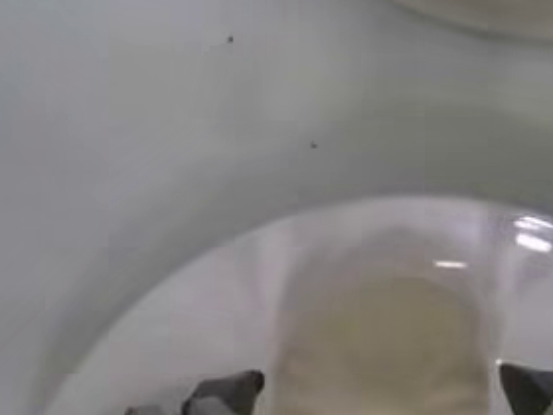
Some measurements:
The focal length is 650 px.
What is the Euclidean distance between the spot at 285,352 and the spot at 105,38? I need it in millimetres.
It comes to 161 millimetres.
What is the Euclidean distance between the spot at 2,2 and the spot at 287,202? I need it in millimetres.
It comes to 157 millimetres.
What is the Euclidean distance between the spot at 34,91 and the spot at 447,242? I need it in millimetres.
It comes to 190 millimetres.
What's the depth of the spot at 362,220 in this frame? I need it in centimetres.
That's 24.8 centimetres.
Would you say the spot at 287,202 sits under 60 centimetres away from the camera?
yep
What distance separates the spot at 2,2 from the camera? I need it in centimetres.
31.2 centimetres from the camera.
